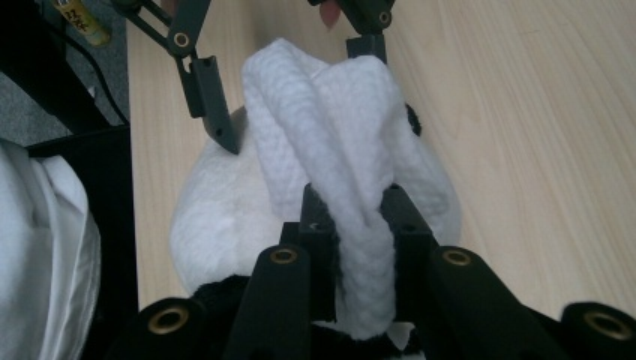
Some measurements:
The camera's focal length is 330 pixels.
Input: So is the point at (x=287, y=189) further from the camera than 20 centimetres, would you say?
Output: No.
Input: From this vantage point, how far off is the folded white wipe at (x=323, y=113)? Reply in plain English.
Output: Maybe 9.3 centimetres.
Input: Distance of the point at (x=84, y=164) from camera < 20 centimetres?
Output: No.
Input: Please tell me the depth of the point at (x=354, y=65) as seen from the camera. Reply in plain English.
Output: It's 9.8 centimetres away.
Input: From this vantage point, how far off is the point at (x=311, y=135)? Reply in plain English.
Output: Close to 8.9 centimetres.
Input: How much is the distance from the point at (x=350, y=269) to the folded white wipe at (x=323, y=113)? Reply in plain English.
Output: roughly 4.3 centimetres
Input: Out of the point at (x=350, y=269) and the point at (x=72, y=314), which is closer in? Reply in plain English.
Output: Going with the point at (x=350, y=269).
